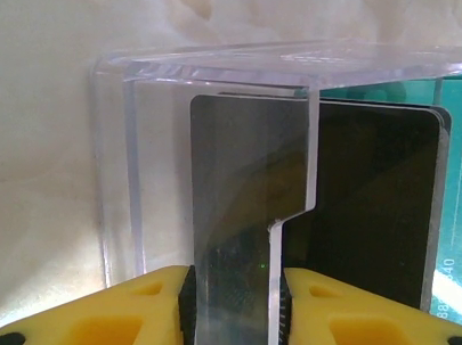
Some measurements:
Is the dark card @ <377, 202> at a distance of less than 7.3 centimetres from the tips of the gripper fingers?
yep

